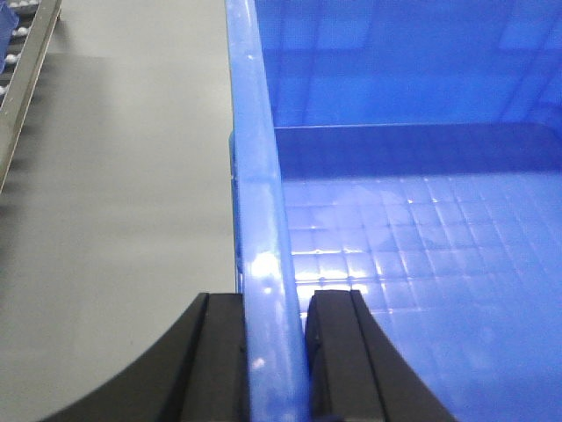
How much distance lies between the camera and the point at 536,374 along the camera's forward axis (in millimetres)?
290

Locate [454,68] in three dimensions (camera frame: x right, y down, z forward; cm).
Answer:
(14.1, -9.6, 34.1)

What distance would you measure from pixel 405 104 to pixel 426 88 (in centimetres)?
2.2

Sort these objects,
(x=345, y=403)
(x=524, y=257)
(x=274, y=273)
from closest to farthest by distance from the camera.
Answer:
(x=345, y=403) < (x=274, y=273) < (x=524, y=257)

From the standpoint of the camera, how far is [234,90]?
0.543ft

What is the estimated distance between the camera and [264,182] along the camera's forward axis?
0.401 ft

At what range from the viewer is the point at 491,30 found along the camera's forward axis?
1.049 ft

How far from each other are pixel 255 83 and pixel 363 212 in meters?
0.196

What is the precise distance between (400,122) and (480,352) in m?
0.200

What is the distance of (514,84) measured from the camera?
0.369m

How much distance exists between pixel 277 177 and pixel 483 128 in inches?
13.33

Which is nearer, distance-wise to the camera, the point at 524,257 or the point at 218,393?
the point at 218,393

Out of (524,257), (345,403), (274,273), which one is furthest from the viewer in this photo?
(524,257)

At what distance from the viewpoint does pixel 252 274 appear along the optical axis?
101 mm

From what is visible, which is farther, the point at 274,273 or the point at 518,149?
the point at 518,149

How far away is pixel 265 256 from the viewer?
0.340 feet

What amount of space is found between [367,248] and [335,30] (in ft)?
0.510

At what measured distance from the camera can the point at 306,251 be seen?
33.2 cm

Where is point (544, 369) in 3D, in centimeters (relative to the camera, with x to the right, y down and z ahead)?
(18.3, 12.0, 29.5)

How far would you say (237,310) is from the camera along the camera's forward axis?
103mm

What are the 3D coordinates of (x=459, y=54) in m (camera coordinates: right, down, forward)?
(0.141, -0.104, 0.330)

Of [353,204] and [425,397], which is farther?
[353,204]

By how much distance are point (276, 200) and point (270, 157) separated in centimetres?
1.6
